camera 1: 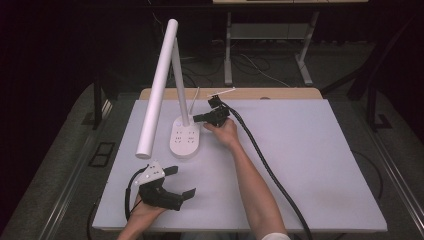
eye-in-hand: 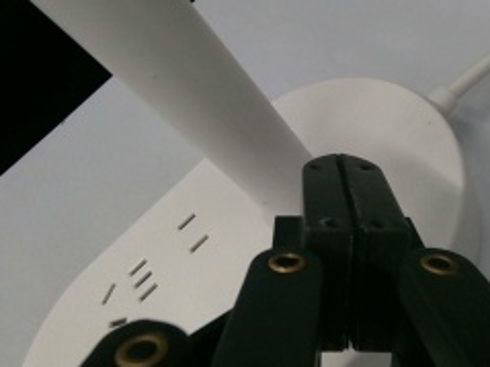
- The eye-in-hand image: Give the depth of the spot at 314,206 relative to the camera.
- 8.1 cm
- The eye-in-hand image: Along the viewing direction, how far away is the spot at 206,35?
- 9.3 cm
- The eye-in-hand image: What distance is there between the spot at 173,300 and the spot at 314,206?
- 8.6 cm
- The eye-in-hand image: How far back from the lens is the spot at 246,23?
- 28.0 cm
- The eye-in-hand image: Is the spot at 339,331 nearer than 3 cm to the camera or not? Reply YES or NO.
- NO
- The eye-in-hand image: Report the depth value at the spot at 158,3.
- 8.4 cm
